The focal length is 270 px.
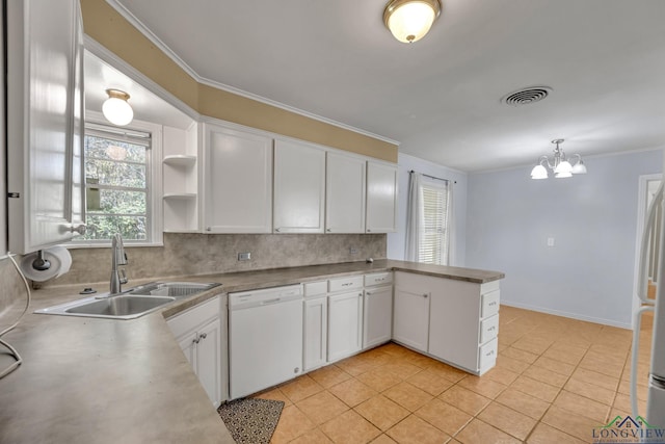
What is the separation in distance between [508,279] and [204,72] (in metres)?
5.42

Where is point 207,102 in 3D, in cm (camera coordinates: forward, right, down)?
(220, -101, -97)

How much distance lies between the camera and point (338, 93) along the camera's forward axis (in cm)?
238

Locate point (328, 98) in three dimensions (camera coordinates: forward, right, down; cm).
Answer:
(249, -3, -113)

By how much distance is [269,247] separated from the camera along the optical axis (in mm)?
2781

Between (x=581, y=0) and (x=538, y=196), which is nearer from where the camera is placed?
(x=581, y=0)

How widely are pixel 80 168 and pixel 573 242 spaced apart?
5.70 metres

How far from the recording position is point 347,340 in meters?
2.72

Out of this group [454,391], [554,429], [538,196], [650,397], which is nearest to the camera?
[650,397]

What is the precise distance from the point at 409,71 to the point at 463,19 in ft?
1.78

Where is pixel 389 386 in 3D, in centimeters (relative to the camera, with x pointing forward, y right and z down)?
(231, 48, 140)

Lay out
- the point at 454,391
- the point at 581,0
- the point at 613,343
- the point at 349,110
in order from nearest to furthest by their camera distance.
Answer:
the point at 581,0
the point at 454,391
the point at 349,110
the point at 613,343

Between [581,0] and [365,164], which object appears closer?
[581,0]

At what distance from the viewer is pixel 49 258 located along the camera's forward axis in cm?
131

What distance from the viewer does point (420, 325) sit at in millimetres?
2869

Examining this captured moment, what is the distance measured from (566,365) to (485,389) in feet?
3.75

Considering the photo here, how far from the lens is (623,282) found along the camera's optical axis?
12.5 ft

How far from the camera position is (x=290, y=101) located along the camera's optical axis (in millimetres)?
2564

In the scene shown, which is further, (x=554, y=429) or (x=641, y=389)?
(x=641, y=389)

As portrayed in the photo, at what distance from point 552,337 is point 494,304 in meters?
1.65

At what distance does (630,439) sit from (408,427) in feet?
4.12

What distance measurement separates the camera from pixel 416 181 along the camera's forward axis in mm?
4305

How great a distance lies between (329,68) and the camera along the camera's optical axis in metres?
2.00
